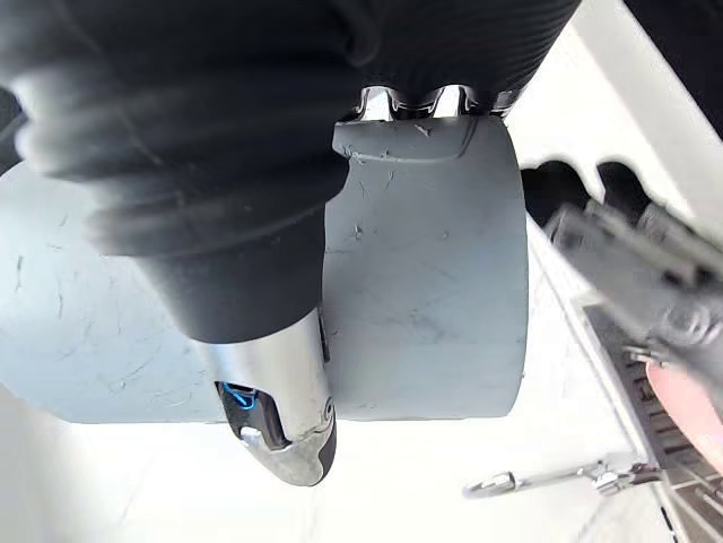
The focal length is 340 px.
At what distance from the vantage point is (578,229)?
116 mm

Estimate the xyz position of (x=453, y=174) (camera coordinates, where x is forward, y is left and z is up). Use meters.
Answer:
(0.082, -0.024, 0.026)

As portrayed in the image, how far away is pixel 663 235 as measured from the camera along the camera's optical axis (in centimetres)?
11.5

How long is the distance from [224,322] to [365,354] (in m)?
0.037

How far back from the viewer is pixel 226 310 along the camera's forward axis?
0.063 metres

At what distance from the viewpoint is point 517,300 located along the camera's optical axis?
8.0cm

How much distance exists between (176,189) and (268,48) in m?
0.024

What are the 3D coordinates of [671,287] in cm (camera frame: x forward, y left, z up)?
(10.9, -10.2, -0.1)

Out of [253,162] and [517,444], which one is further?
[517,444]

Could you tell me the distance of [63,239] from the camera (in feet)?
0.266

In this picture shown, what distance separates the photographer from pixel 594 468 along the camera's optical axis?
24.26 inches

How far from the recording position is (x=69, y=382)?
0.315 feet

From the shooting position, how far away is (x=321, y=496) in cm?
75.0

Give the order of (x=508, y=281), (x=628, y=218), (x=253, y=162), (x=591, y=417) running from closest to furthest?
1. (x=253, y=162)
2. (x=508, y=281)
3. (x=628, y=218)
4. (x=591, y=417)

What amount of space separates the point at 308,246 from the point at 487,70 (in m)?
0.052

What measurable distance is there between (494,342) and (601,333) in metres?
0.630

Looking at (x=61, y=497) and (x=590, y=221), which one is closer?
(x=590, y=221)

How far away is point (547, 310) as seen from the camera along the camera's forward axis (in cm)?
75.1

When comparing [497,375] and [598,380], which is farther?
[598,380]

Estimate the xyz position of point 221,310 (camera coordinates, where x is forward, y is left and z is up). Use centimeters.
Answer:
(6.3, 2.4, -0.5)

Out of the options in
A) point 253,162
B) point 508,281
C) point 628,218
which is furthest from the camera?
point 628,218

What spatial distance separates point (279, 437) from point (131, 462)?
105.9cm

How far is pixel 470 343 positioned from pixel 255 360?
0.165ft
